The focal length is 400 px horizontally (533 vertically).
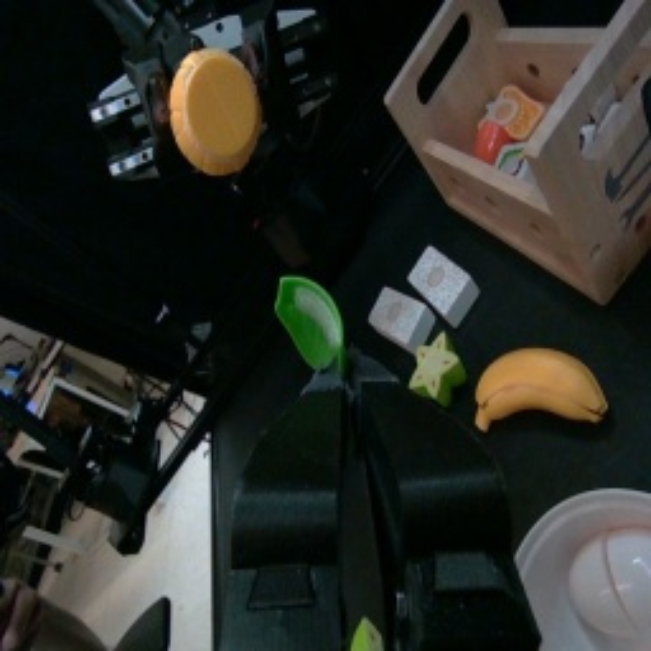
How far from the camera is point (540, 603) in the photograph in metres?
0.223

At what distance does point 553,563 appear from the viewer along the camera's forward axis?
0.224 m

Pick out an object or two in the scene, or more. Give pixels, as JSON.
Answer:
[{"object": "banana", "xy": [542, 387]}, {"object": "leaf", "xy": [311, 324]}, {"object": "cob", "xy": [214, 113]}]
